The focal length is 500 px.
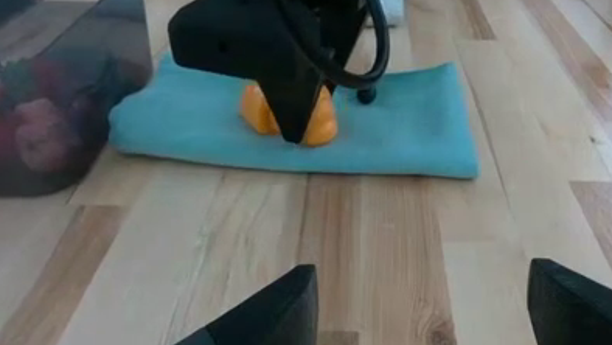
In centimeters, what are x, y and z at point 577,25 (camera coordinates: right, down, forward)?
(29.2, -15.9, 51.4)

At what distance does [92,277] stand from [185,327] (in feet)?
0.20

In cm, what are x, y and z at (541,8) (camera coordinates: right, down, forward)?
(27.3, -19.1, 55.9)

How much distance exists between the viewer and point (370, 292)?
0.24 meters

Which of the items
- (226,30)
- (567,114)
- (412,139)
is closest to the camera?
(226,30)

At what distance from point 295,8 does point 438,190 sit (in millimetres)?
138

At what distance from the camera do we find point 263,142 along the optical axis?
335 millimetres

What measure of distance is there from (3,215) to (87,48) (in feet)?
0.36

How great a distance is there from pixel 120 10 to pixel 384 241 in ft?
0.81

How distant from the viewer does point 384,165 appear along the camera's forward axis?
313 mm

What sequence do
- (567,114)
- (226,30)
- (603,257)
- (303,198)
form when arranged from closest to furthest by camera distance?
(226,30) → (603,257) → (303,198) → (567,114)

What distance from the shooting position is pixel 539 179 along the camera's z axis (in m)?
0.31

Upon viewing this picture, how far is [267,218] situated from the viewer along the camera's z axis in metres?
0.29

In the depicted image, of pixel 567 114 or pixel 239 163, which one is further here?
pixel 567 114

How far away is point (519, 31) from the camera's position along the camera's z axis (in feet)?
1.66

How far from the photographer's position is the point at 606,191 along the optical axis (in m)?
0.29

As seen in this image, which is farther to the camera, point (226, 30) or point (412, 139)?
point (412, 139)

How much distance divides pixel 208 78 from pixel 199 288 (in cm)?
19.0

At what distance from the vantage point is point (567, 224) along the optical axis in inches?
10.75

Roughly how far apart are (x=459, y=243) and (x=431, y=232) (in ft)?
0.06

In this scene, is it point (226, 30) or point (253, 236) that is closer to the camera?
point (226, 30)

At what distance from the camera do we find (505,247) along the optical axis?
262mm

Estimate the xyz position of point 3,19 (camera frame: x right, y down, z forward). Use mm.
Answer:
(-242, -123, 448)
